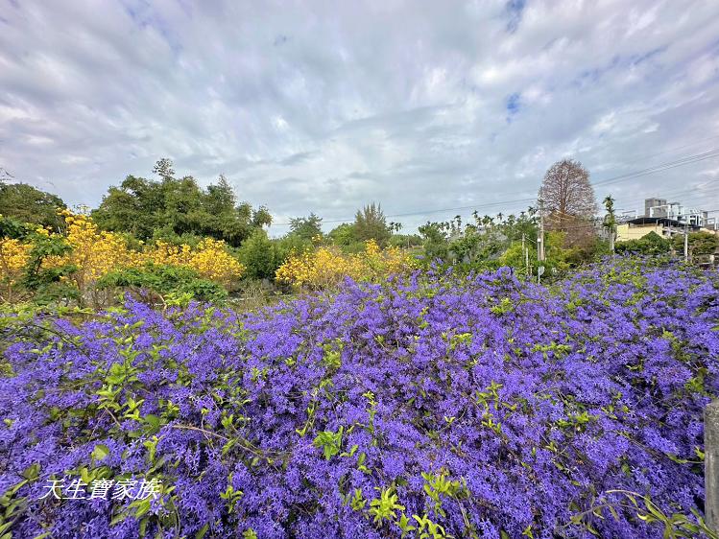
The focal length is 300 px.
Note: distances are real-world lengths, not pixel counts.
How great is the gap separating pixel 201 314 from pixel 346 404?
3.49ft

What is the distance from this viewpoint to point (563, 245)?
21.5m

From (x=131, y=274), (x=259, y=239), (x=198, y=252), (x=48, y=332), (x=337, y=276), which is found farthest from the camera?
(x=259, y=239)

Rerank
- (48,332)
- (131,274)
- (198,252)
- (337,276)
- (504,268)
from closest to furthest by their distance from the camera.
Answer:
(48,332) → (504,268) → (131,274) → (337,276) → (198,252)

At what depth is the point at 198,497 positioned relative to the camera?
0.98m

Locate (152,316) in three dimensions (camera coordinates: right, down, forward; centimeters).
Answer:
(-110, 25, 160)

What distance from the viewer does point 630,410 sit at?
5.18 feet

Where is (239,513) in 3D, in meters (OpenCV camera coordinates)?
(-0.41, 0.83, 1.03)

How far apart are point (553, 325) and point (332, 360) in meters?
1.70

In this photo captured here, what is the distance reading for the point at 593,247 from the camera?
69.3ft

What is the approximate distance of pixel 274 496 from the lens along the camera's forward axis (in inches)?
41.6

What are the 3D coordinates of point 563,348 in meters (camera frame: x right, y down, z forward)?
(1.27, 0.49, 1.86)

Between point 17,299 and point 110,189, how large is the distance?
18826 mm

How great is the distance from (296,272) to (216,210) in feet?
42.2

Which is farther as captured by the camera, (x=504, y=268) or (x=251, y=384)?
(x=504, y=268)

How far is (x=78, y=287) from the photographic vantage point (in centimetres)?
474

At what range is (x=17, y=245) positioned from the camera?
19.4 feet

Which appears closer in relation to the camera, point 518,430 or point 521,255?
point 518,430

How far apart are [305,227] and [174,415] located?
105 feet

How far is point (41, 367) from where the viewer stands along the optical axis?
1159 millimetres

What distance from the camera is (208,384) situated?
1309 millimetres

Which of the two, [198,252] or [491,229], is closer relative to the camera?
[198,252]

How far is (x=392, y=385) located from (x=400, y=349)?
203mm
